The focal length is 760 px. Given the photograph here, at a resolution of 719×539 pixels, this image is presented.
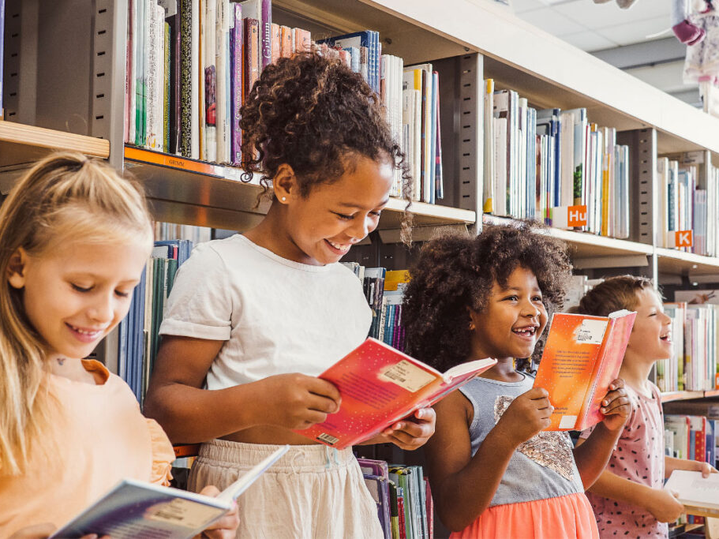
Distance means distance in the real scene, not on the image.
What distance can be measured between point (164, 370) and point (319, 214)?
0.33m

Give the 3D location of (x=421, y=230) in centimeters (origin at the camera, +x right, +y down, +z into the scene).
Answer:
(15, -9, 186)

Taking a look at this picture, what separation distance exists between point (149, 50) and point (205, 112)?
5.6 inches

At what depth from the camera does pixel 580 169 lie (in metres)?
2.28

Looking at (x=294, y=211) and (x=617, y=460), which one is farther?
(x=617, y=460)

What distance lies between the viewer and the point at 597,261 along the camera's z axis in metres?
2.66

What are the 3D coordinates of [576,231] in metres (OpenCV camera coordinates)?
(0.65, -0.11, 2.28)

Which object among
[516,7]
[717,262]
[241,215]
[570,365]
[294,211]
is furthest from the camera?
[516,7]

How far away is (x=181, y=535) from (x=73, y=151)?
56 centimetres

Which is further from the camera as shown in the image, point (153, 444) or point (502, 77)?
point (502, 77)

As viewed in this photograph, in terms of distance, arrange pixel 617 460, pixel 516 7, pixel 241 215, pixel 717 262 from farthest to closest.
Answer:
pixel 516 7 → pixel 717 262 → pixel 617 460 → pixel 241 215

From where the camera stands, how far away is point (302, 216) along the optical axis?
121cm

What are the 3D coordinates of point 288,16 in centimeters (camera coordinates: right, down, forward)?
(-17, -61, 182)

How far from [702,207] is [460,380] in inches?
91.4

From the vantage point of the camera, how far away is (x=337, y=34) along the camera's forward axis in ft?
6.11

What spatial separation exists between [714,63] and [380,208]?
2038 millimetres

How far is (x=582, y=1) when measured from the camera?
459 centimetres

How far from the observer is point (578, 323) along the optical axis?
1418 mm

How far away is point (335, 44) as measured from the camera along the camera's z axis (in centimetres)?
162

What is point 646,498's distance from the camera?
1.93 metres

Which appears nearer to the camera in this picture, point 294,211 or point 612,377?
point 294,211

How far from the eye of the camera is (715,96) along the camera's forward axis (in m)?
3.13

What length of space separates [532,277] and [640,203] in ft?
3.81
